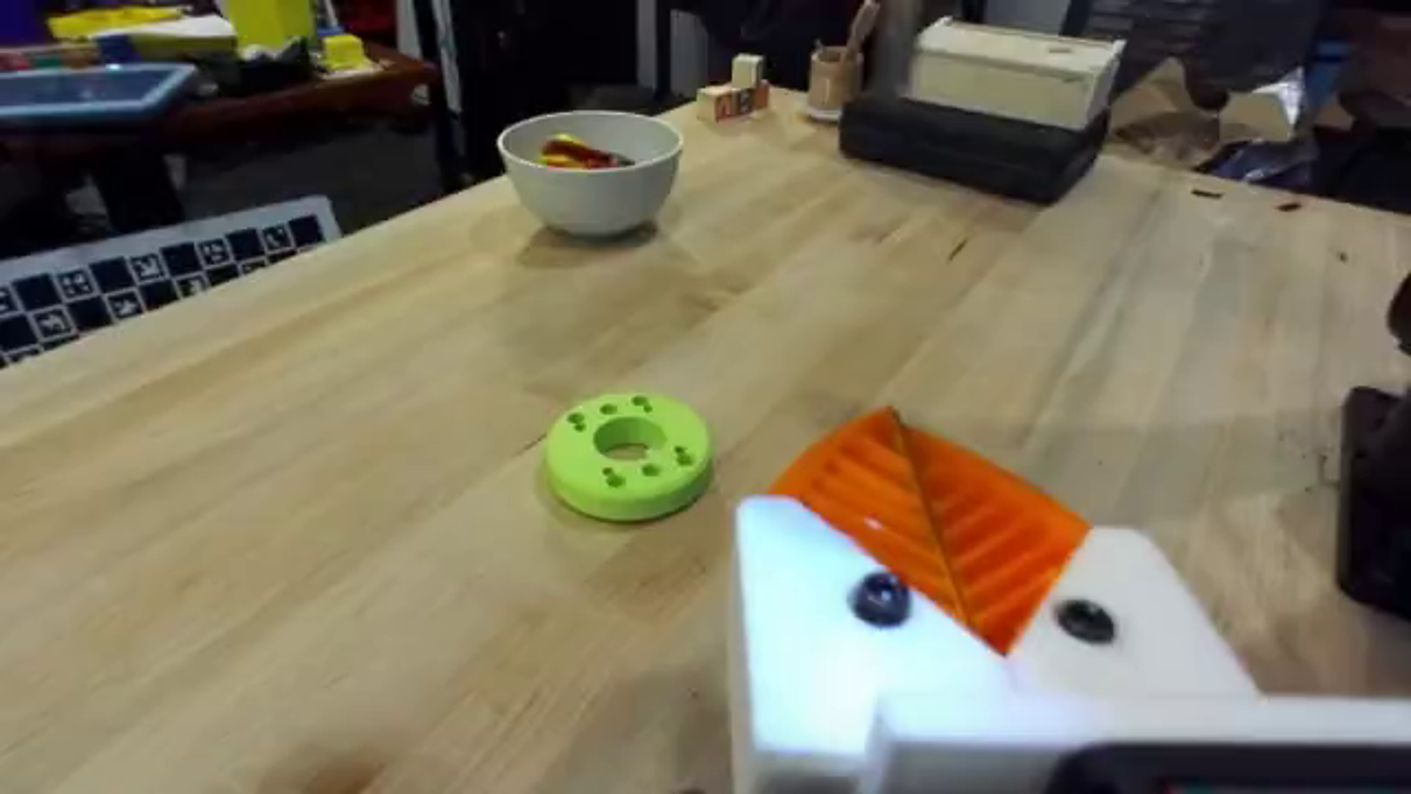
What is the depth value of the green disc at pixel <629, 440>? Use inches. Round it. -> Estimated at 18in.
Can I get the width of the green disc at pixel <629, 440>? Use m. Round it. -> 0.09m wide.
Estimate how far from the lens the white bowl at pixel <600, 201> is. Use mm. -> Roughly 622mm from the viewpoint.
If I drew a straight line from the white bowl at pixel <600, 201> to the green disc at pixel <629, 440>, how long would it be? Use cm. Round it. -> About 25cm.
